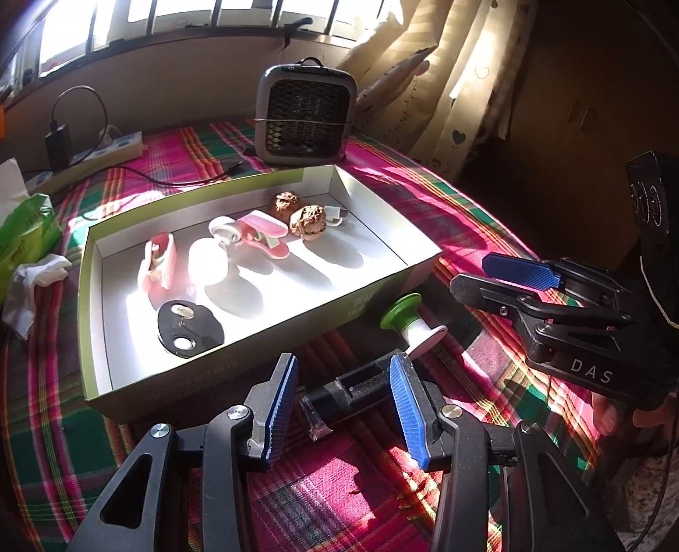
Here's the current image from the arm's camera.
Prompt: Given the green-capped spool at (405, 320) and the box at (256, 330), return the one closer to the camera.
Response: the box

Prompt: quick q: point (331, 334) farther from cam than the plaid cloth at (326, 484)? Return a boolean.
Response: true

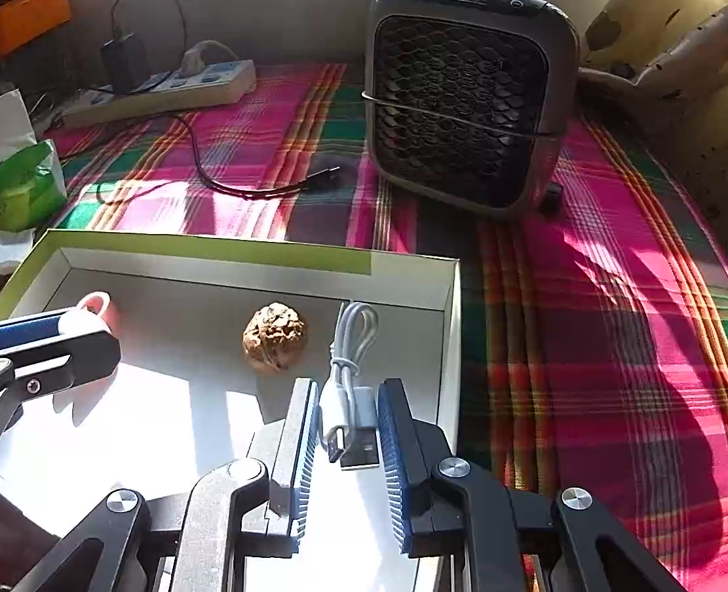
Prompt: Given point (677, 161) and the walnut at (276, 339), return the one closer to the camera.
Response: the walnut at (276, 339)

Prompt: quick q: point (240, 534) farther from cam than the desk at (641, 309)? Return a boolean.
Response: false

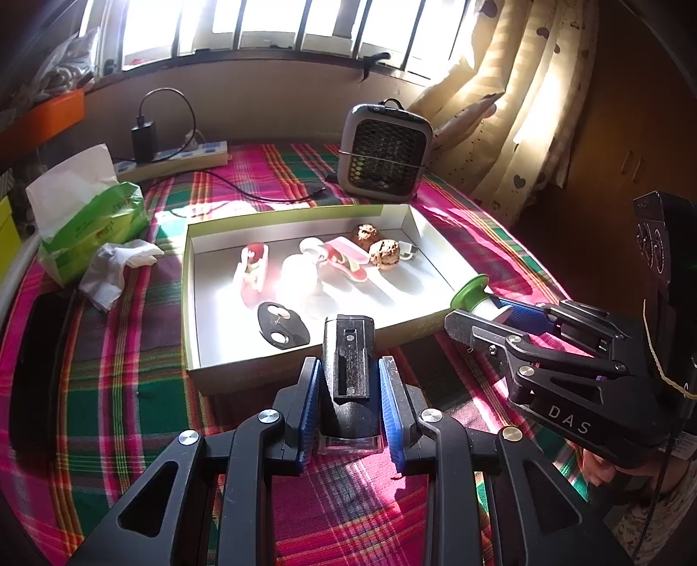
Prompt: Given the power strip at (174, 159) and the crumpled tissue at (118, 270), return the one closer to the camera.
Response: the crumpled tissue

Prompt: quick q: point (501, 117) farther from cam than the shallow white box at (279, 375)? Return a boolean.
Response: true

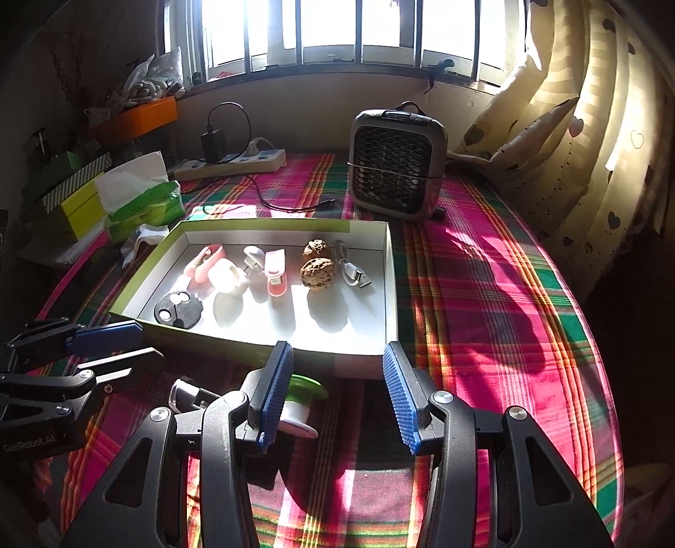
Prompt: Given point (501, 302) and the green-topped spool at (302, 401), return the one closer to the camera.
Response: the green-topped spool at (302, 401)

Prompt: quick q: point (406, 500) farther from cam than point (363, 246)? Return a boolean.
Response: false

